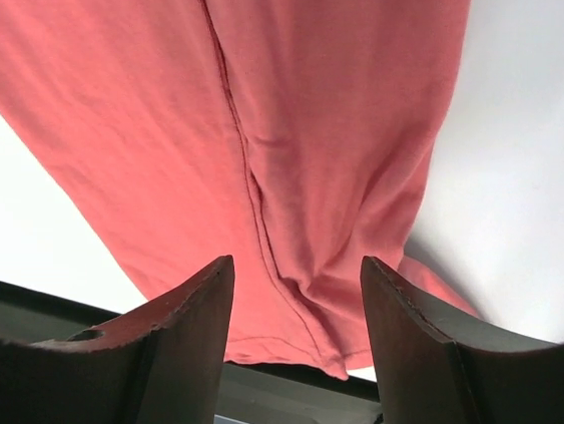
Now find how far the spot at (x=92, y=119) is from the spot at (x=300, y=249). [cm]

12.9 cm.

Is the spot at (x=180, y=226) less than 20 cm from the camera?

No.

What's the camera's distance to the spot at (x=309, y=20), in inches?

6.1 in.

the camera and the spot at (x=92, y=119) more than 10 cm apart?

Yes.

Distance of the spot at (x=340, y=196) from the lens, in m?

0.206 m.

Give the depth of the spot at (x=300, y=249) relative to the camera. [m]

0.227 m.

